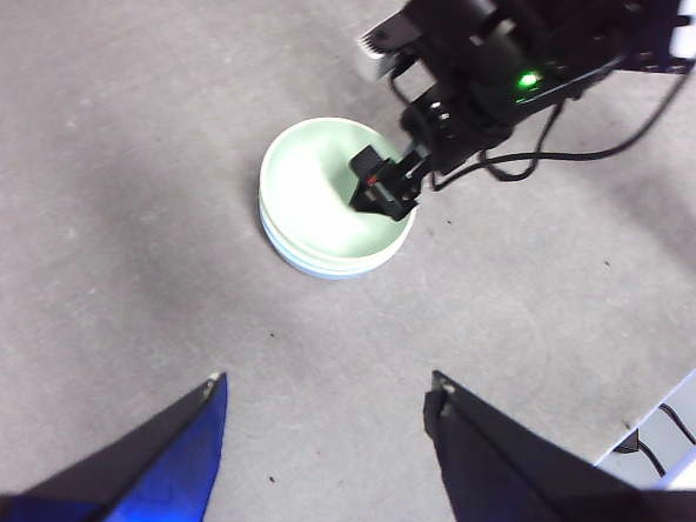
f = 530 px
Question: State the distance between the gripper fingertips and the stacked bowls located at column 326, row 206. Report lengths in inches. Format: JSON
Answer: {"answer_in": 15.2}

